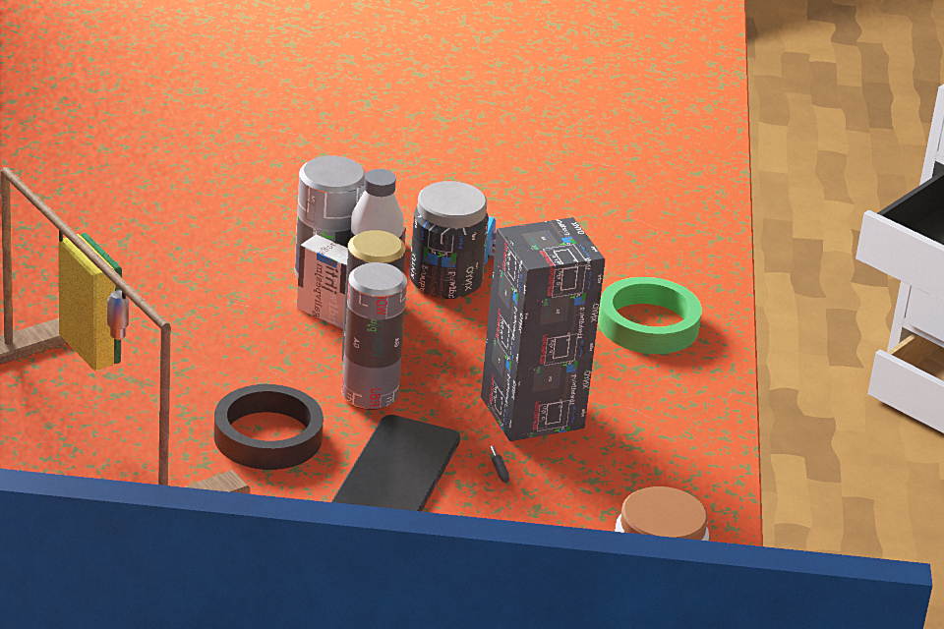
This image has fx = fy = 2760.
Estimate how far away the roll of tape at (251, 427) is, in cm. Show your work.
True span ≈ 9.6 cm
Edge pixels: (214, 427), (322, 427)
Span in the image = 322 - 214 = 108 px
Depth = focal length · true span / span in the image = 2760 · 9.6 / 108 = 245.3 cm
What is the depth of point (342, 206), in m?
2.653
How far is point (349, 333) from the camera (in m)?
2.516
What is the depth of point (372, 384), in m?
2.533
